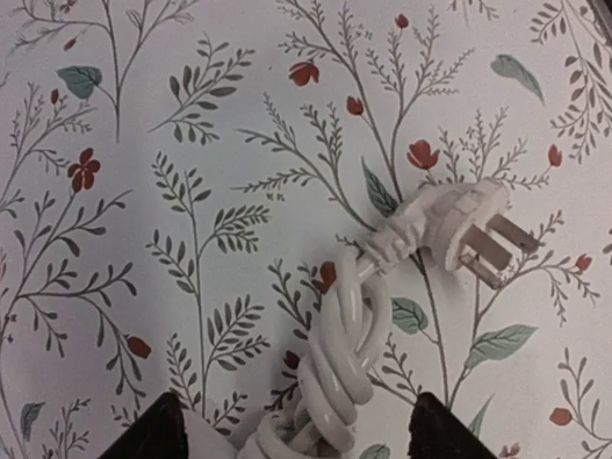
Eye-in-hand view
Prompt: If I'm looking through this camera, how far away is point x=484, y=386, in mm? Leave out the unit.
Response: 128

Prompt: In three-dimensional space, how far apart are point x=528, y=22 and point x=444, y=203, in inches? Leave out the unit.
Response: 4.2

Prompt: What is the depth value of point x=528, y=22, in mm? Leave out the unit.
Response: 145

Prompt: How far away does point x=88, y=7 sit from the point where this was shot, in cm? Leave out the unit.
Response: 16.9

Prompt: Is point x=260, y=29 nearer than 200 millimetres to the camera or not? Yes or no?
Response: Yes

